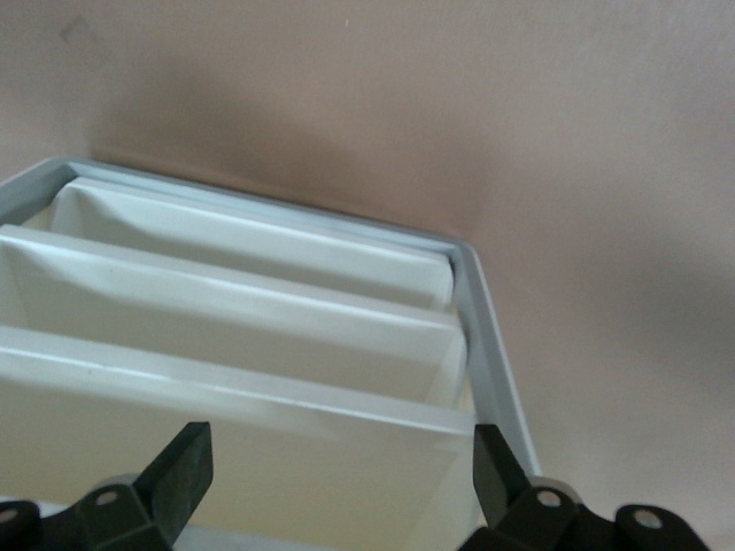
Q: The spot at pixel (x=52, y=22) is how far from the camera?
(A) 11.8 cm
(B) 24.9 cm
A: (B) 24.9 cm
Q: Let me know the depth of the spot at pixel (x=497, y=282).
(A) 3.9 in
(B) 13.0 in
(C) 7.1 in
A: (B) 13.0 in
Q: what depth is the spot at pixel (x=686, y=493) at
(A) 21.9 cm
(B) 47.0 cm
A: (B) 47.0 cm
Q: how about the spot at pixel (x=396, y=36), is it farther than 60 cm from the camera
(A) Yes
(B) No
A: (B) No
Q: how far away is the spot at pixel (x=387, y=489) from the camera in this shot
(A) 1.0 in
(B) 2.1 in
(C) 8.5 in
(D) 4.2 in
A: (C) 8.5 in
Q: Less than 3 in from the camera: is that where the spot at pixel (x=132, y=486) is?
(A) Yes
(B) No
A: (B) No
